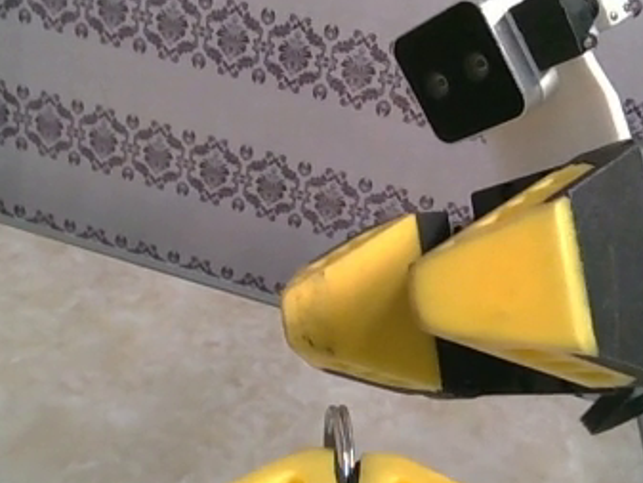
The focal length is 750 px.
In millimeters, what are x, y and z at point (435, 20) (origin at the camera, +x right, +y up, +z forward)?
(37, 71, 237)

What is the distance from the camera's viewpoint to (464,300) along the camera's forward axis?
0.163 metres

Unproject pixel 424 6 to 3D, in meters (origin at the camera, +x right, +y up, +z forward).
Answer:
(0.088, 0.199, 0.629)

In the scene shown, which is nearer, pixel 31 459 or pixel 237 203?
pixel 31 459

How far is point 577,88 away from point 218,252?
0.582m

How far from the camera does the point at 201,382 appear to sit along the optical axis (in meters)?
0.571

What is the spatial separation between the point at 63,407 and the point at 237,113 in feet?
1.041

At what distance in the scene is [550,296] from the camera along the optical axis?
0.159 m

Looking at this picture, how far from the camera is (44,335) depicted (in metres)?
0.586

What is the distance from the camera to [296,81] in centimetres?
68.4

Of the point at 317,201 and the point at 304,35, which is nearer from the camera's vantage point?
the point at 304,35

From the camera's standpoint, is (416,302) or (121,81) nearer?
(416,302)

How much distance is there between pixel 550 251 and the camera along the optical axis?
0.160 meters

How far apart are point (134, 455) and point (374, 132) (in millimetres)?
350

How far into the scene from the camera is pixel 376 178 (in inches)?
27.70

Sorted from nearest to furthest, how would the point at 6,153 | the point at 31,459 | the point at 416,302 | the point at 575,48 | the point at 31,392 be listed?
1. the point at 416,302
2. the point at 575,48
3. the point at 31,459
4. the point at 31,392
5. the point at 6,153

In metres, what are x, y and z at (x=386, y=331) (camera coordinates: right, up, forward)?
(0.020, -0.027, 0.228)

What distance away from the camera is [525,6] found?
0.738 feet

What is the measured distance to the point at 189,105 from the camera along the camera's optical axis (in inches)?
28.36

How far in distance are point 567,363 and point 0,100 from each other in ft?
2.409

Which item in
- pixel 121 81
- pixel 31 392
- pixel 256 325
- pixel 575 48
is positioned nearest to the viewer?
pixel 575 48

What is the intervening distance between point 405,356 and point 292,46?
490 millimetres

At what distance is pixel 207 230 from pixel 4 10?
11.36 inches
